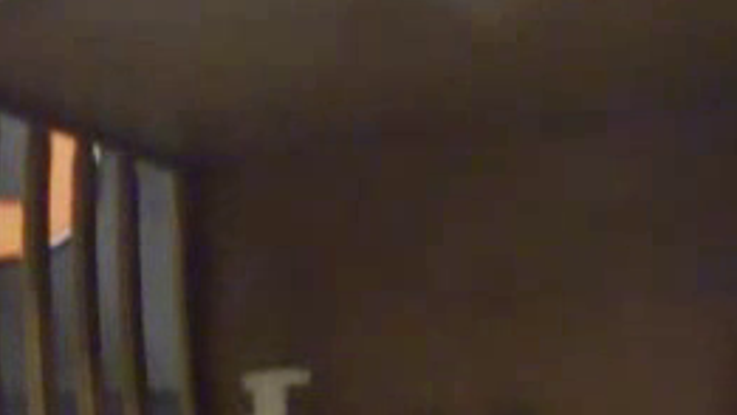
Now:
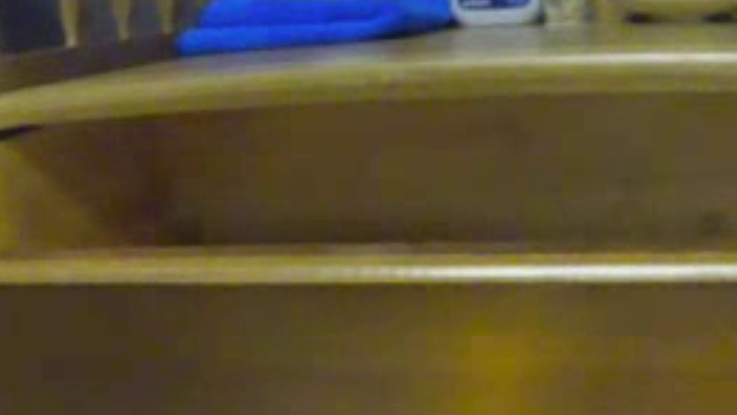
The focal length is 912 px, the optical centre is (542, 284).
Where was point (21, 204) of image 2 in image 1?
out of view
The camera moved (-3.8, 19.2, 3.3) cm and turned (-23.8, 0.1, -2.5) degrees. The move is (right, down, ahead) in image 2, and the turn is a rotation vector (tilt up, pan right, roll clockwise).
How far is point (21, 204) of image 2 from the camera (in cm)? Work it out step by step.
Same point in image 1: out of view, so can't triangulate
Depth ~ 33.8 cm
